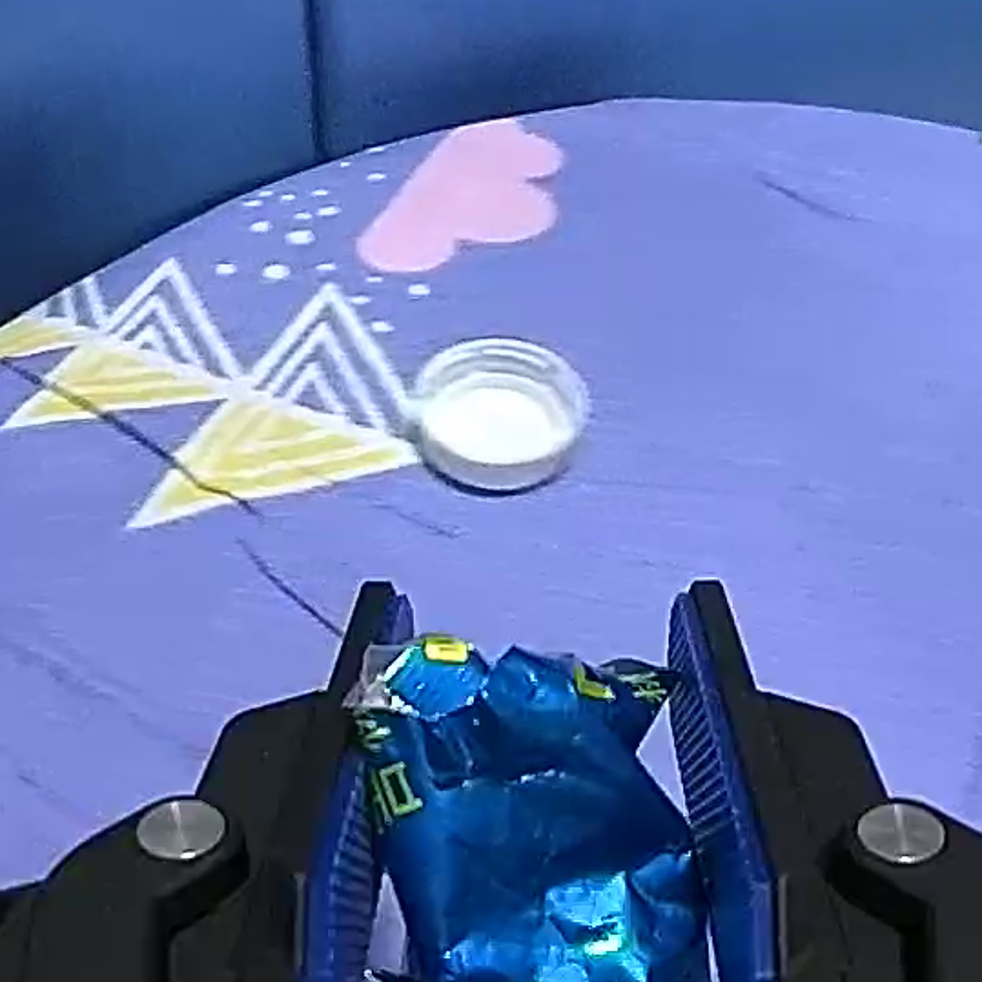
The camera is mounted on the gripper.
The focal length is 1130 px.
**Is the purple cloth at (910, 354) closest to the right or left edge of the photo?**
right

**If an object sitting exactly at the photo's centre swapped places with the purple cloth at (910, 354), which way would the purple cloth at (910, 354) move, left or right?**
left

